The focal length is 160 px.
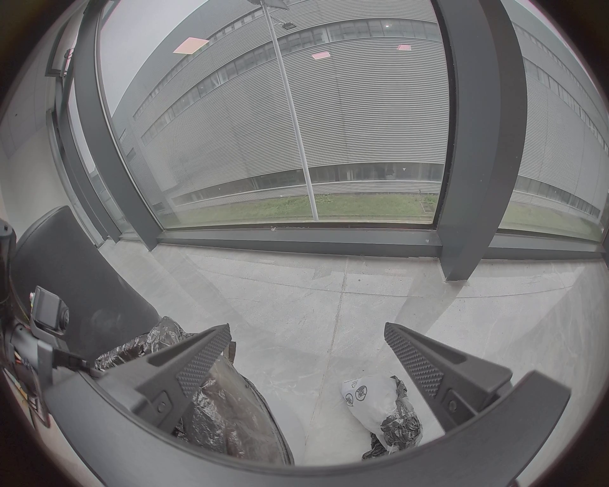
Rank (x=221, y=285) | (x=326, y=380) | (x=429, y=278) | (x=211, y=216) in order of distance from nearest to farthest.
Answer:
1. (x=326, y=380)
2. (x=429, y=278)
3. (x=221, y=285)
4. (x=211, y=216)

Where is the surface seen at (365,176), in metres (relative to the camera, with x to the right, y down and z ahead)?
(0.155, -0.168, 0.375)

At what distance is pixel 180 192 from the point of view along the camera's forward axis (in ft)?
1.997

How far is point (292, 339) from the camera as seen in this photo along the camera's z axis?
30.6 centimetres

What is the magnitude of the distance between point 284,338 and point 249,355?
0.083 m

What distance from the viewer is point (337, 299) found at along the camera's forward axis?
1.159 ft

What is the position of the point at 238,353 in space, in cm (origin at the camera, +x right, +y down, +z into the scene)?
(-14.0, 23.5, 30.0)

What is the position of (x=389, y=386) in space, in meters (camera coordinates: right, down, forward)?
(0.130, 0.215, 0.182)

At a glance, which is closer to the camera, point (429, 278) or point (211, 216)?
point (429, 278)

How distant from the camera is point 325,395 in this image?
21.6 centimetres

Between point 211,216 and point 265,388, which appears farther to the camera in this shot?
point 211,216

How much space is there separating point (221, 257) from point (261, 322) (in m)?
0.329

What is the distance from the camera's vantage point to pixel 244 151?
42.2cm

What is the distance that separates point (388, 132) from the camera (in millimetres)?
291

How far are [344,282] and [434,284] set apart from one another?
0.714 feet

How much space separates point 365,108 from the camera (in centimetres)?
27.5

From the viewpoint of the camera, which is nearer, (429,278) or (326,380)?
(326,380)

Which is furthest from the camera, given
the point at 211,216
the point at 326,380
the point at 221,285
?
the point at 211,216

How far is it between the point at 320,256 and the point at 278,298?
164 millimetres

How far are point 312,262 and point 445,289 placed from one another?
0.343 meters

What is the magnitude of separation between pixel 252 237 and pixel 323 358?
16.45 inches

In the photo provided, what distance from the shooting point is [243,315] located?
1.215 feet

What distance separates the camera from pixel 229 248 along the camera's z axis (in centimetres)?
59.8
